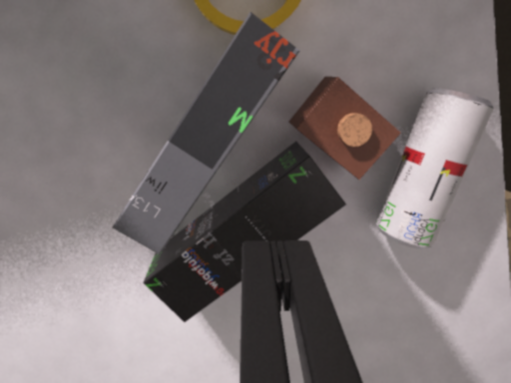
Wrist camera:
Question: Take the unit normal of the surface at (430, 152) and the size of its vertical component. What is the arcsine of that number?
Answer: about 47°

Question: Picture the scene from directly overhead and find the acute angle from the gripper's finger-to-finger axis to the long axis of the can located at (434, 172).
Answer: about 75°

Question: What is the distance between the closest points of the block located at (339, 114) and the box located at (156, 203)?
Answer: about 5.0 cm

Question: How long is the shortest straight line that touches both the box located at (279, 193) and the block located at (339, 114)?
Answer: about 0.9 cm

